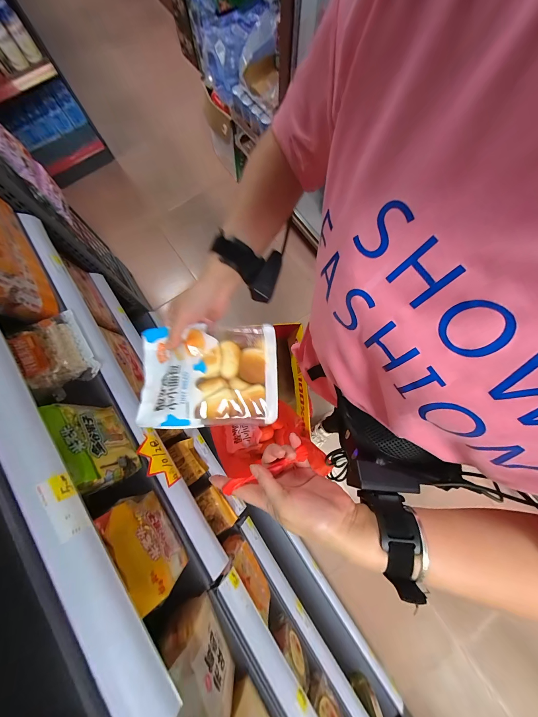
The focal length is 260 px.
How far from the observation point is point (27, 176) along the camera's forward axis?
2.496 feet

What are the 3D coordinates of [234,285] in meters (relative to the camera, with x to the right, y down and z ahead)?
(-0.047, -0.099, 0.356)

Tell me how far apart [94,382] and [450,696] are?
189.5cm

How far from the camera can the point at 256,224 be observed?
33.5cm

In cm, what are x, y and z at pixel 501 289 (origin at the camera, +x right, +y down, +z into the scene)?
(12.6, -3.8, 14.3)

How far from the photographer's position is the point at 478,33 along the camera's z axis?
0.394ft

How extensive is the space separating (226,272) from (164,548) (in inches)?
15.69

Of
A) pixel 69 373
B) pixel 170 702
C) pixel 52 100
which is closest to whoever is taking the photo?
pixel 170 702

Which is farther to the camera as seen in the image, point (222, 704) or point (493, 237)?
point (222, 704)

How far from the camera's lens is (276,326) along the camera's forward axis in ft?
2.288

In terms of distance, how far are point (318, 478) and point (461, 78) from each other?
32.5 centimetres

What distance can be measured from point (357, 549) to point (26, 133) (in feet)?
8.705

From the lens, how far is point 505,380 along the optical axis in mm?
153

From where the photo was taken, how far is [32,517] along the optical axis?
24.1cm

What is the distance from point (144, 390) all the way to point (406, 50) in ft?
1.284

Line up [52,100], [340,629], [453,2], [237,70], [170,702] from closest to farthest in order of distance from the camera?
1. [453,2]
2. [170,702]
3. [340,629]
4. [237,70]
5. [52,100]

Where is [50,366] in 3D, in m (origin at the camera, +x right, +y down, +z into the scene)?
(-0.387, 0.014, 0.467)

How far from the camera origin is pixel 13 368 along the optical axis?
0.304 m

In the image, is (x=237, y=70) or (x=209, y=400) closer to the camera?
(x=209, y=400)

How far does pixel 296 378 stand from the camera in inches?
28.24

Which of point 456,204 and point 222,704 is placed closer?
point 456,204

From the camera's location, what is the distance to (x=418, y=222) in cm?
15.8

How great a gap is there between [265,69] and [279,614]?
1976mm
